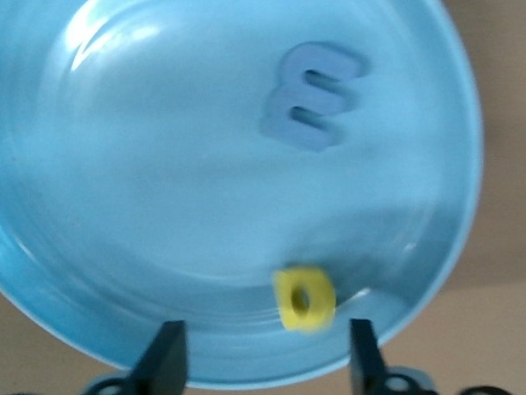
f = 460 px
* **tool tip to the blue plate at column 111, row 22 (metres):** 0.125
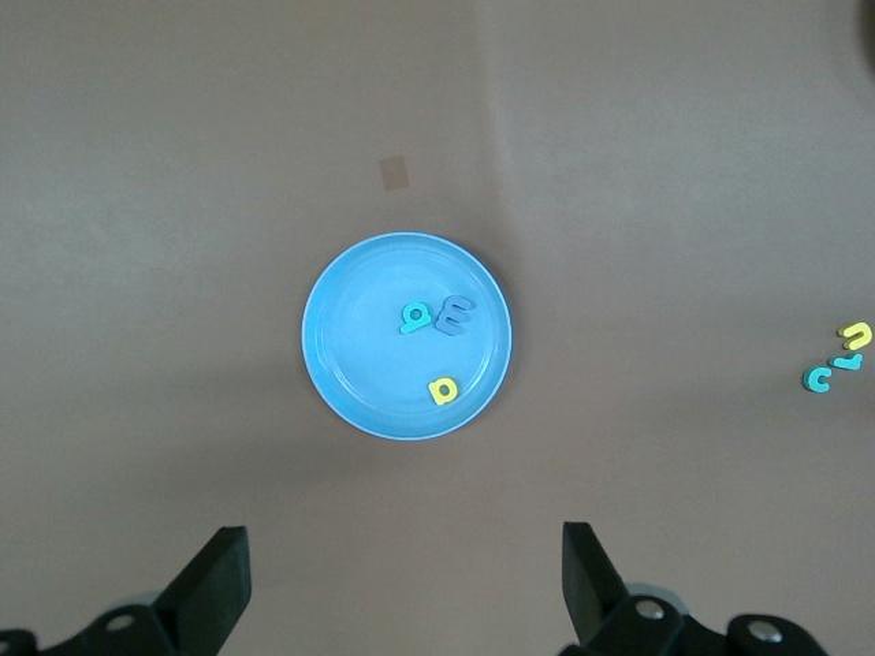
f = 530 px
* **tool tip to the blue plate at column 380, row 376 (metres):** 0.364
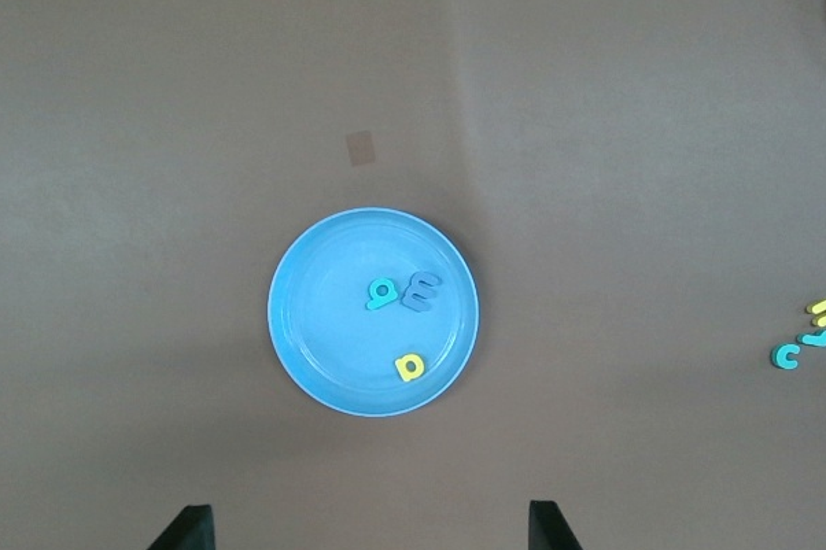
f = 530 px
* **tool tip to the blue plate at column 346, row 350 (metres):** 0.364
